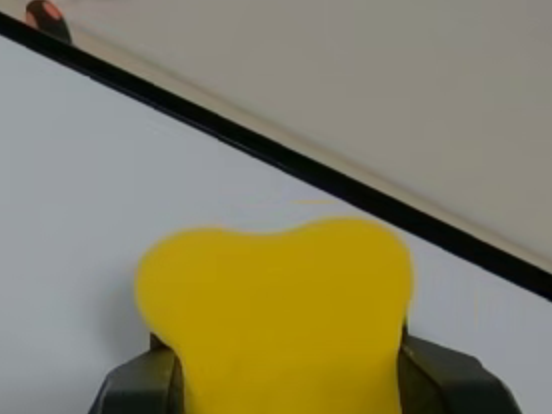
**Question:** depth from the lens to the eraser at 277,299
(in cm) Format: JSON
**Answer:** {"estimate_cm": 10.1}

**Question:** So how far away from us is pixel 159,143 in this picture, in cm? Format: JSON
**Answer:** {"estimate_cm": 14.0}

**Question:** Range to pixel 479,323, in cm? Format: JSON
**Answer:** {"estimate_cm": 12.1}

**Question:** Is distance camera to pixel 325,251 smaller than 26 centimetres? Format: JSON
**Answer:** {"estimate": true}

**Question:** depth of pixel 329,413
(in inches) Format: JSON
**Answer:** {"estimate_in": 3.7}

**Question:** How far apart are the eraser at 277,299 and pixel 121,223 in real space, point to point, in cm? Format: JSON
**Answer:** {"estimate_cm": 4.2}

